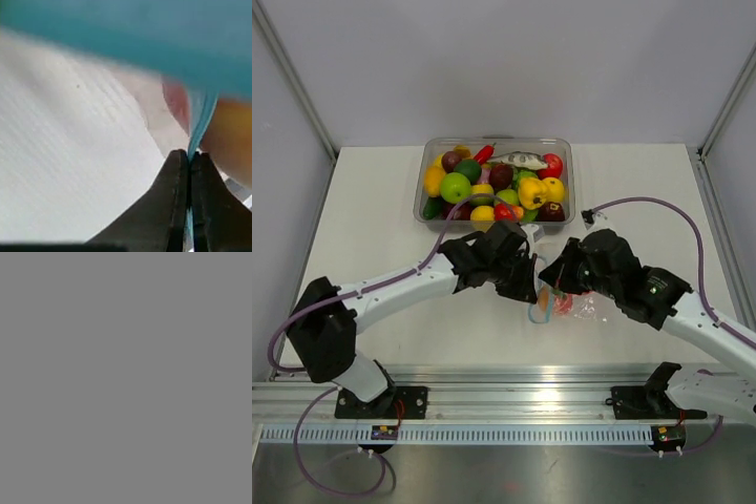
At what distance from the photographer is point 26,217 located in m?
0.27

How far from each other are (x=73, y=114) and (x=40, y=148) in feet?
0.08

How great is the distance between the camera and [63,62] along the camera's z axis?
249 millimetres

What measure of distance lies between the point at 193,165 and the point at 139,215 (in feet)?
0.13

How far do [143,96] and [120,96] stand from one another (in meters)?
0.01

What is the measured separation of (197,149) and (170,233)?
0.07 metres

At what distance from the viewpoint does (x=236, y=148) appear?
0.14 meters

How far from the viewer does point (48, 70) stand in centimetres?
24.8

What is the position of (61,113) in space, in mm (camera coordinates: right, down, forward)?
(-33, -7, 259)

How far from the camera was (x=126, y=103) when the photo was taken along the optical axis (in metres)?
0.27

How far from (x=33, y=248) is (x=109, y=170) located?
24.8 centimetres

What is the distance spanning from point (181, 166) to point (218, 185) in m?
0.02

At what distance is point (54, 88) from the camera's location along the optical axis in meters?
0.25

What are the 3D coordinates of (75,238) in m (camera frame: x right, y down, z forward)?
(-0.029, 0.066, 0.290)

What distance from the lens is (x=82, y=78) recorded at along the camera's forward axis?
25.6 centimetres

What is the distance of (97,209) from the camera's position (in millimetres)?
288

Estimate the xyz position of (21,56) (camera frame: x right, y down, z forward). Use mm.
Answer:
(-50, -34, 241)

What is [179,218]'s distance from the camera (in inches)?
3.67
